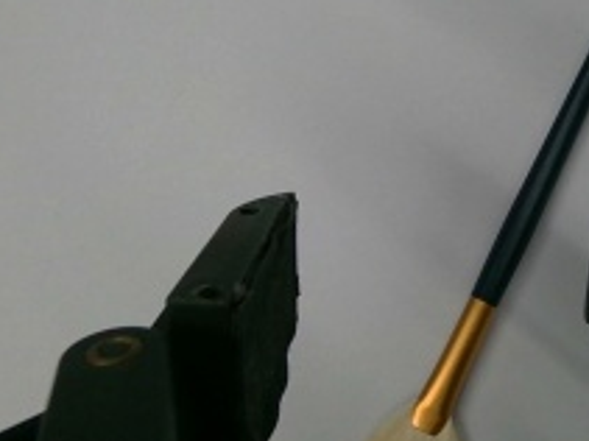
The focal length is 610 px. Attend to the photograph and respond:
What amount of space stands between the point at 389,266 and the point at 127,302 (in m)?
0.085

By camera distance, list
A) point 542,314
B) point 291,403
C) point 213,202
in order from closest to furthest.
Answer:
point 542,314 → point 291,403 → point 213,202

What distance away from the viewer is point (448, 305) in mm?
158

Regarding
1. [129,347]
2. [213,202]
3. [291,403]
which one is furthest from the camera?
[213,202]

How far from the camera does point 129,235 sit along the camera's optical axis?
0.667 ft

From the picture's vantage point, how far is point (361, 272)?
0.170 metres

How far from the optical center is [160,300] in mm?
194

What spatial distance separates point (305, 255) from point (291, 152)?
32 millimetres

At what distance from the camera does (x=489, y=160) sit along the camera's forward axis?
0.527ft

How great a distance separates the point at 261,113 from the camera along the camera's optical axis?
0.193 m

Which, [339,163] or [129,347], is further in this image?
[339,163]

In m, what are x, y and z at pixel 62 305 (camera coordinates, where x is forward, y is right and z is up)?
(0.209, -0.073, -0.027)

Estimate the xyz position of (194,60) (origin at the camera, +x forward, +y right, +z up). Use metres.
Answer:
(0.207, -0.033, 0.054)

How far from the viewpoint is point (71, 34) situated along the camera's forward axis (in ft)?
0.756

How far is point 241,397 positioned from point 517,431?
3.94 inches

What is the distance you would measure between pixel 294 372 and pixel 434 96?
8.8cm

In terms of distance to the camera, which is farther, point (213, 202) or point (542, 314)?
point (213, 202)

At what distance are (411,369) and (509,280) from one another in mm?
35

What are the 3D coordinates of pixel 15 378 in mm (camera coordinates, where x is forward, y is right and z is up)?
(211, -88, -50)

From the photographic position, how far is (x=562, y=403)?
0.143 m

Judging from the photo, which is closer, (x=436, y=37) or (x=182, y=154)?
(x=436, y=37)

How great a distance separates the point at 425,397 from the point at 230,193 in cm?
8.4

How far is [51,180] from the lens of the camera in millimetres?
221
